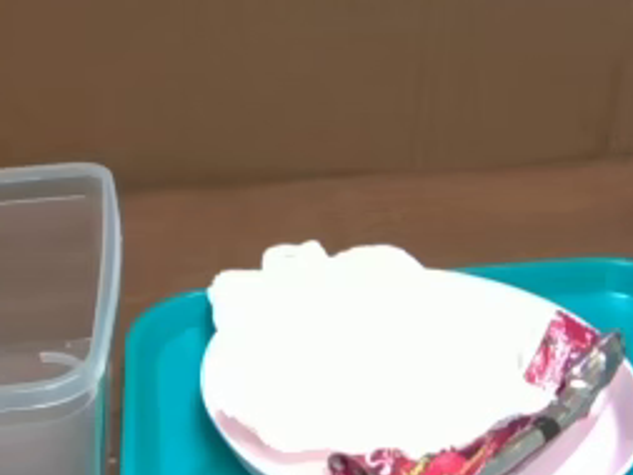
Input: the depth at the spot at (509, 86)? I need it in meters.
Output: About 0.627 m.
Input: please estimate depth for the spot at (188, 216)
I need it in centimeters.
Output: About 56.9 cm.
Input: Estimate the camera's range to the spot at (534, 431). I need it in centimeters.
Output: About 31.5 cm.
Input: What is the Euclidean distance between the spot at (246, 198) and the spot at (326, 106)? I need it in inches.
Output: About 3.5 in.
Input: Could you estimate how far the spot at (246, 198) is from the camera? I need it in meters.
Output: About 0.595 m.
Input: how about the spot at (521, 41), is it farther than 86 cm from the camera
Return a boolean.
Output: False
